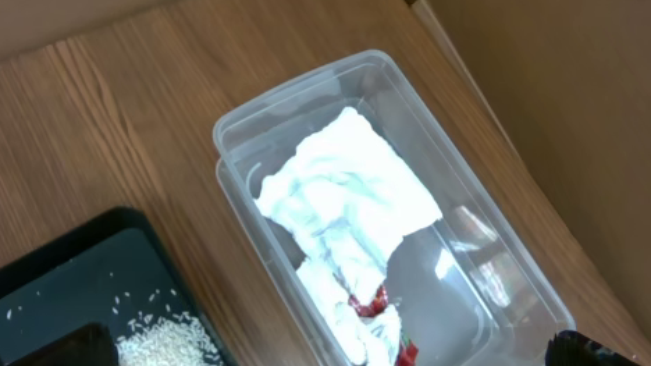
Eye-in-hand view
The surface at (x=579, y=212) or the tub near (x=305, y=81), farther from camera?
the surface at (x=579, y=212)

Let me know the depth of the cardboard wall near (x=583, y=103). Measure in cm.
46 centimetres

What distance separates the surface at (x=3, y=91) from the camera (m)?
0.45 metres

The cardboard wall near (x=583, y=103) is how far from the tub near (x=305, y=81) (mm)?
285 millimetres

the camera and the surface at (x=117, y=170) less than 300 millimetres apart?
no

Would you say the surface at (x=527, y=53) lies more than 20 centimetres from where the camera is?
yes

